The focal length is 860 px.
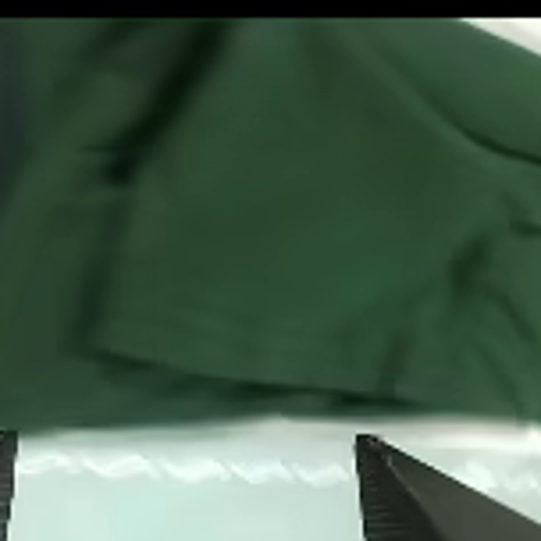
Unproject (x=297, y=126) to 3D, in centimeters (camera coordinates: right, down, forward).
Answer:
(1.0, -5.6, 33.9)

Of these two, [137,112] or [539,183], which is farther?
[539,183]

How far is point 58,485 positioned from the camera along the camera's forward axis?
314 mm

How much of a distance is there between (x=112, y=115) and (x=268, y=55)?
6.6 cm

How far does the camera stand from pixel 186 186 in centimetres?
31.7

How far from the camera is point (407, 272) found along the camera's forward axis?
388 millimetres

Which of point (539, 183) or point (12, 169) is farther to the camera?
point (539, 183)

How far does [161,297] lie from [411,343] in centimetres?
13.3

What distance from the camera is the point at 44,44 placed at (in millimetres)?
277

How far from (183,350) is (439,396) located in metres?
0.147

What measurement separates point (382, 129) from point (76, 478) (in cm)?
18.7

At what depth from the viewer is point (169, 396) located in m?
0.333

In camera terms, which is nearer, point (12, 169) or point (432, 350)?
point (12, 169)

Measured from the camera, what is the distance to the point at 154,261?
1.039ft

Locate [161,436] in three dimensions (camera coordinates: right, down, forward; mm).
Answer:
(-43, 66, 335)

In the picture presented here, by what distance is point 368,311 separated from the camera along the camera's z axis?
0.380m

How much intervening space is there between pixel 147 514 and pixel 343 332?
114 mm

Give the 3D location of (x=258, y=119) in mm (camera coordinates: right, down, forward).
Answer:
(-5, -57, 328)

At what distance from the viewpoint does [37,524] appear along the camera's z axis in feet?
1.025

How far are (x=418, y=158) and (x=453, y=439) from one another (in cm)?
14.6

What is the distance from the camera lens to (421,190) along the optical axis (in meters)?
0.382
